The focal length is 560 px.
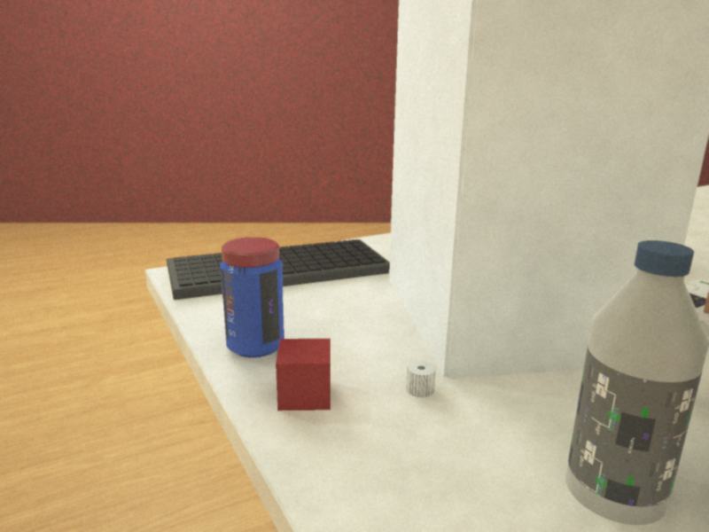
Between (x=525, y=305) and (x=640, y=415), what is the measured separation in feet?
0.62

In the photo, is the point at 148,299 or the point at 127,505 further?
the point at 148,299

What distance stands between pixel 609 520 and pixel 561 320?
0.20 meters

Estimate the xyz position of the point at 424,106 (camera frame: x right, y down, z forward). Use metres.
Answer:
(0.071, -0.160, 0.566)

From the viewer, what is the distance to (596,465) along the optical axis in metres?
0.37

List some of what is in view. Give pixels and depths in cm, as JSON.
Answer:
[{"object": "jar", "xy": [253, 296], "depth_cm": 53.7}, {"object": "keyboard", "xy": [295, 267], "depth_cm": 76.9}, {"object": "gear", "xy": [420, 379], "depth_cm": 49.7}, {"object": "block", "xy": [303, 374], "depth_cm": 46.9}]

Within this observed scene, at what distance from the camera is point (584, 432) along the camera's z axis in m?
0.37

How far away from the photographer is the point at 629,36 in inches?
17.66

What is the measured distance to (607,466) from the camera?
360 mm

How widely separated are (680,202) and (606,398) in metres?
0.25

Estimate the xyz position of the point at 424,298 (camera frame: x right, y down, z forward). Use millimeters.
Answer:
(74, 34, 597)

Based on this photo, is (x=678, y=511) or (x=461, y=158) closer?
(x=678, y=511)

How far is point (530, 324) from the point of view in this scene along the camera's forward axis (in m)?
0.53

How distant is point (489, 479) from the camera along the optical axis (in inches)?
15.90

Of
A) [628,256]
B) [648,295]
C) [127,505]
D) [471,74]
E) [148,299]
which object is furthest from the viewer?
[148,299]

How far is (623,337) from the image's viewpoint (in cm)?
33.5

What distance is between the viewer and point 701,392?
0.52 metres

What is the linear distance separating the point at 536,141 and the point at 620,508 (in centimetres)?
28.1
